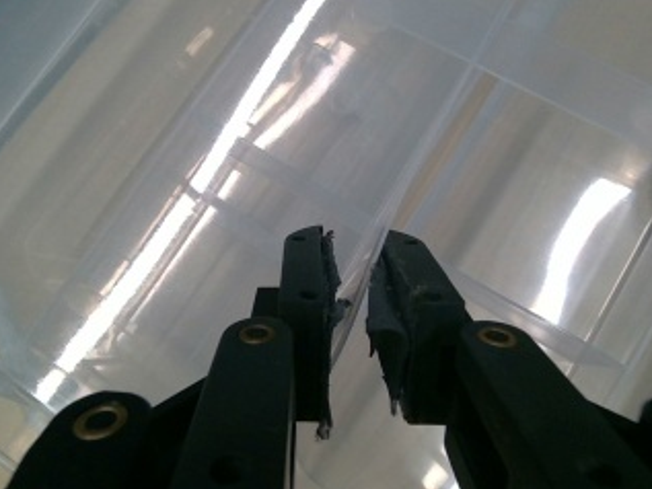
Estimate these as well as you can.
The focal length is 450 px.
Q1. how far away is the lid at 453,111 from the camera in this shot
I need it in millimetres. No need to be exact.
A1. roughly 299 mm

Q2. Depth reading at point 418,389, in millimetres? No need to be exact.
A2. roughly 81 mm

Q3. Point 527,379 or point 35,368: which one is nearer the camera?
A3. point 527,379

